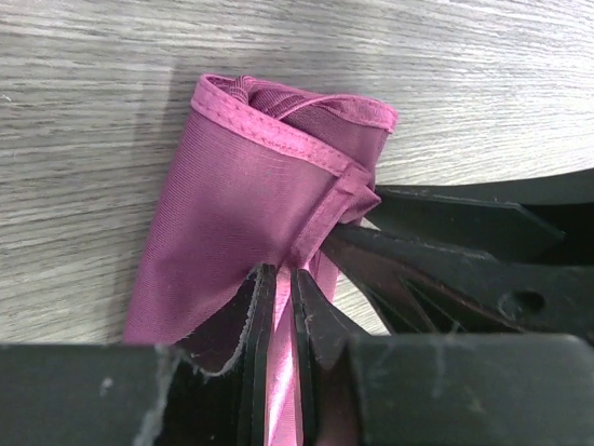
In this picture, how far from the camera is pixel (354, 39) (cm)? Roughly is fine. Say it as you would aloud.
Fifteen centimetres.

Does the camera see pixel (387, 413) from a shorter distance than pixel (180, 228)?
Yes.

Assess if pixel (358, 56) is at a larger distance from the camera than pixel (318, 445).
Yes.

